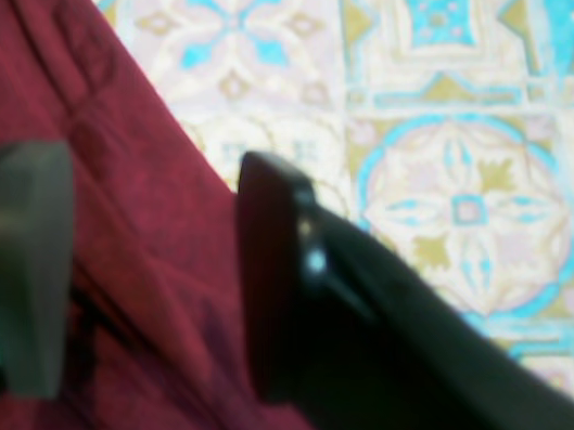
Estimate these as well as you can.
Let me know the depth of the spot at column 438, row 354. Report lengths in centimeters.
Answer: The camera is 7.0 cm from the spot at column 438, row 354.
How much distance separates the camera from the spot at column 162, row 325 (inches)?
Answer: Approximately 7.4 in.
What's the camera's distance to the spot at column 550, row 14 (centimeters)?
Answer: Its depth is about 29.9 cm.
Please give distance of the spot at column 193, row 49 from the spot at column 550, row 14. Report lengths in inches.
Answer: My estimate is 6.3 in.
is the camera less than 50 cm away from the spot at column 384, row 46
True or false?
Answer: True.
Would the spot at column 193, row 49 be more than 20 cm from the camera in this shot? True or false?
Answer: True.
